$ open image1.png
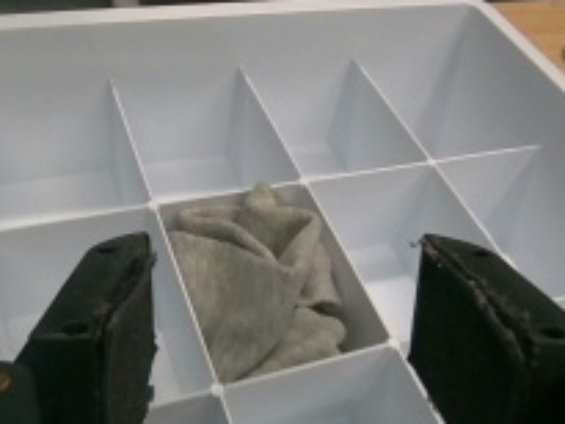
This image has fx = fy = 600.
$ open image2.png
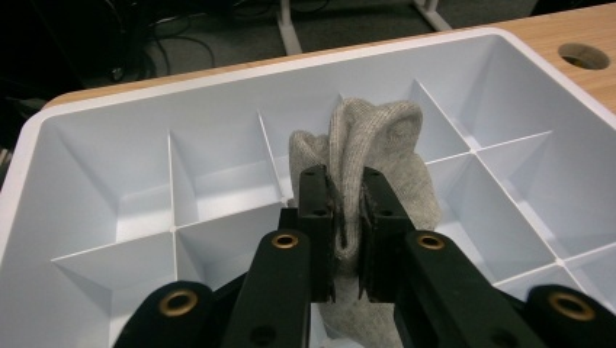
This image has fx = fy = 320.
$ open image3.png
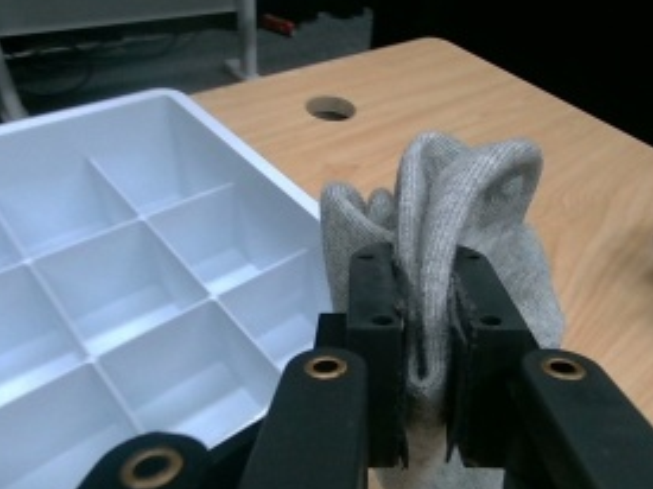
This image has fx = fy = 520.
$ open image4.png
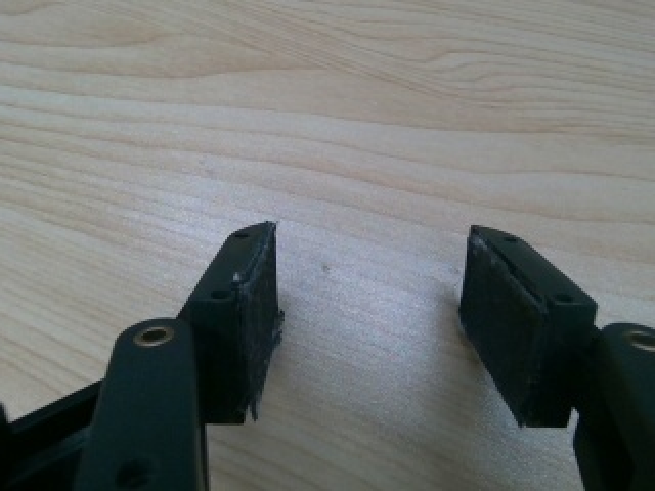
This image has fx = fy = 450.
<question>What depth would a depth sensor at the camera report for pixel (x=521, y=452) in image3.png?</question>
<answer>7.2cm.</answer>
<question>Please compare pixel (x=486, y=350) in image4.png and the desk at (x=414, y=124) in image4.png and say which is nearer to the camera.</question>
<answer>Pixel (x=486, y=350) in image4.png.</answer>
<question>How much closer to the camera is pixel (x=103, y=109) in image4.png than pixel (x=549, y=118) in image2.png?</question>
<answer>9.3cm.</answer>
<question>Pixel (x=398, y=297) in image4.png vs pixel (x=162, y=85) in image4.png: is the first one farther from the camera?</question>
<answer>No.</answer>
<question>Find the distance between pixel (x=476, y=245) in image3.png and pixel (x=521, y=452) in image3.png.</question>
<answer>6.7cm.</answer>
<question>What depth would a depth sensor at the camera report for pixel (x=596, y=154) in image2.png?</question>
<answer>21.2cm.</answer>
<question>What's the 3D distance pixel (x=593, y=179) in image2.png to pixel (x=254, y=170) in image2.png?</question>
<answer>25.5cm.</answer>
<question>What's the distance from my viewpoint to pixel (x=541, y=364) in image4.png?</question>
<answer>6.8cm.</answer>
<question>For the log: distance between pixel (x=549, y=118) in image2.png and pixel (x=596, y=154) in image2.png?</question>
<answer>4.1cm.</answer>
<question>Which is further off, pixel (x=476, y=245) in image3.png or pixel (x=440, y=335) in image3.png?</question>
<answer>Pixel (x=476, y=245) in image3.png.</answer>
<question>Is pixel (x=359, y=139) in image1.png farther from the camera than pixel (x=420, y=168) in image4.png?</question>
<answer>Yes.</answer>
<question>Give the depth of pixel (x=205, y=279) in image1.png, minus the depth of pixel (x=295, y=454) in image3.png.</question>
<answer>18.3cm.</answer>
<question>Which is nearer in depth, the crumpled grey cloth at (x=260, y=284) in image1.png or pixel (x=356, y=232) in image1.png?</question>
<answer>The crumpled grey cloth at (x=260, y=284) in image1.png.</answer>
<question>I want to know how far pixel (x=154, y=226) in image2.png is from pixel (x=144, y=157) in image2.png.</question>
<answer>5.8cm.</answer>
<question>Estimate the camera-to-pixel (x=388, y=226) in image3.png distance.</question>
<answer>12.7cm.</answer>
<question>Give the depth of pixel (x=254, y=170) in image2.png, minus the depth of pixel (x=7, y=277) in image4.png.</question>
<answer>17.0cm.</answer>
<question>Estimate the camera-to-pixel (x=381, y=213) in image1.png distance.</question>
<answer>29.8cm.</answer>
